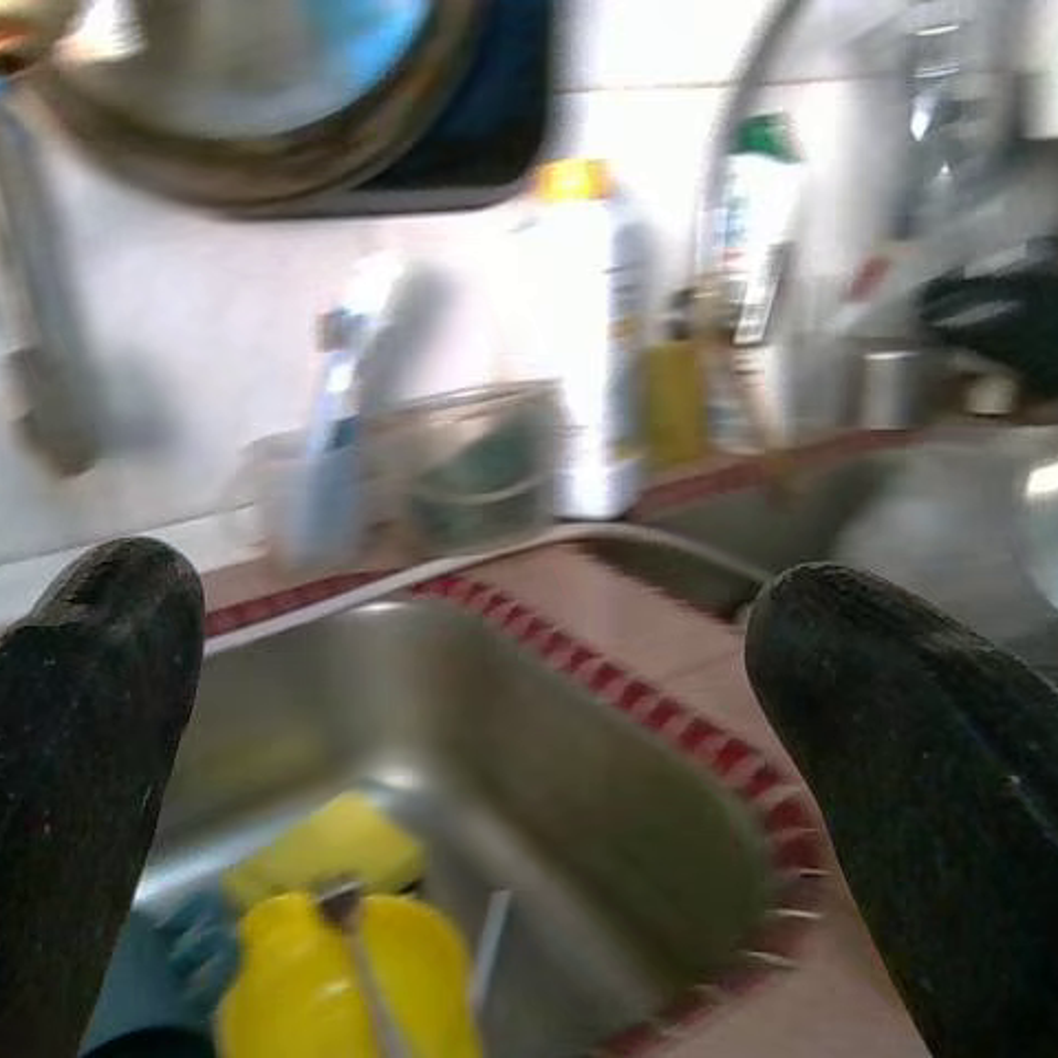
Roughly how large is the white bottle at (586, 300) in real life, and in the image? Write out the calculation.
True span ~ 22.9 cm
Edge pixels: (579, 159), (598, 520)
Span in the image = sqrt((598 - 579)**2 + (520 - 159)**2) = 361 px
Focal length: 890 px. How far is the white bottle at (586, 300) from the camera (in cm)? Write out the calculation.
Distance = focal length * true span / span in the image = 890 * 22.9 / 361 = 56.5 cm
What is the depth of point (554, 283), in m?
0.556
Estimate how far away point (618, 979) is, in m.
0.421
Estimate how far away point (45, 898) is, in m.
0.063
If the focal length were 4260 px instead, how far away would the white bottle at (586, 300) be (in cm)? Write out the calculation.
Distance = focal length * true span / span in the image = 4260 * 22.9 / 361 = 270.2 cm
